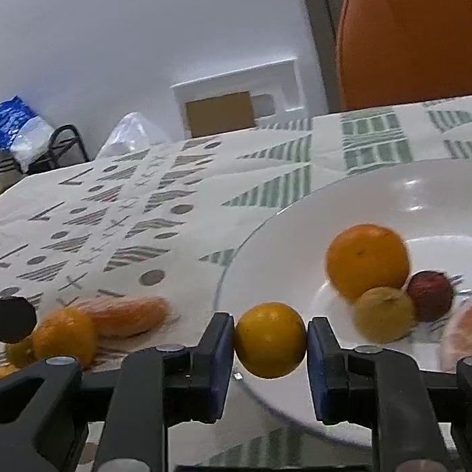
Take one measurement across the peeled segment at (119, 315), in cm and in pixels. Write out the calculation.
True span ≈ 2.5 cm
Opposite edges: (119, 297), (120, 339)
Span in pixels = √((120 − 119)² + (339 − 297)²) = 42 px
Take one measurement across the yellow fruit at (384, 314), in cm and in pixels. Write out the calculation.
True span ≈ 2.9 cm
Opposite edges: (352, 319), (413, 311)
Span in pixels = √((413 − 352)² + (319 − 311)²) = 62 px
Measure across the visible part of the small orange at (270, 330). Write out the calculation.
True span ≈ 2.0 cm
Opposite edges: (270, 302), (270, 378)
Span in pixels = 378 − 302 = 76 px
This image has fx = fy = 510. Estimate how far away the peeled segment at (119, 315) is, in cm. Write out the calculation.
Distance = focal length × true span ÷ span in pixels = 510 × 2.5 ÷ 42 = 30.4 cm
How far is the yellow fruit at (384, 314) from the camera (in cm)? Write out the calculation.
Distance = focal length × true span ÷ span in pixels = 510 × 2.9 ÷ 62 = 23.9 cm
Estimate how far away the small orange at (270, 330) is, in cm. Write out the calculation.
Distance = focal length × true span ÷ span in pixels = 510 × 2.0 ÷ 76 = 13.4 cm
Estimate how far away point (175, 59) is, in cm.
177.3
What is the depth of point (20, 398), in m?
0.08
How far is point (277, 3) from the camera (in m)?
1.63
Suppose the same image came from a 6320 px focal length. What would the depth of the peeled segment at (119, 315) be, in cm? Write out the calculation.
Distance = focal length × true span ÷ span in pixels = 6320 × 2.5 ÷ 42 = 376.2 cm
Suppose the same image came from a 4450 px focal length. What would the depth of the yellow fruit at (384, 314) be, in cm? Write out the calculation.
Distance = focal length × true span ÷ span in pixels = 4450 × 2.9 ÷ 62 = 208.1 cm
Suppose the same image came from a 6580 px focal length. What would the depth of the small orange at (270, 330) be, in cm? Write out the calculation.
Distance = focal length × true span ÷ span in pixels = 6580 × 2.0 ÷ 76 = 173.2 cm
